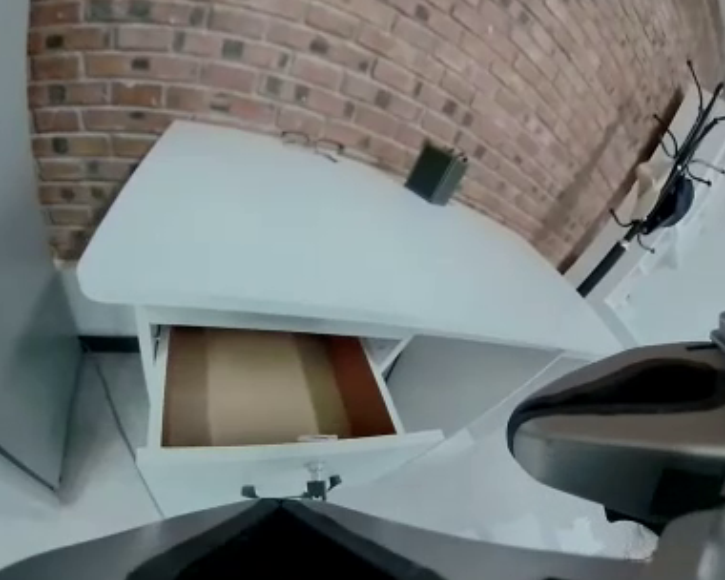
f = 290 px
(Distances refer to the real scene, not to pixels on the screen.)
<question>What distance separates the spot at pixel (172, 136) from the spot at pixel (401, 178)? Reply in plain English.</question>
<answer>Estimated: 60.8cm.</answer>
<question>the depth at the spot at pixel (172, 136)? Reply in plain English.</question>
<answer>39.9cm.</answer>
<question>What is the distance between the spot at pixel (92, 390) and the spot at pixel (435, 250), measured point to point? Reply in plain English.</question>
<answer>Roughly 98.2cm in a straight line.</answer>
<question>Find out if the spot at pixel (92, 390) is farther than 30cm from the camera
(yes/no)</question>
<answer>yes</answer>
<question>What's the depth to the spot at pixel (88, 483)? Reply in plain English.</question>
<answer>39.8cm, roughly.</answer>
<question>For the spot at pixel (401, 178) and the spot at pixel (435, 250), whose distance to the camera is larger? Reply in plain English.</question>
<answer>The spot at pixel (401, 178) is the farther one.</answer>
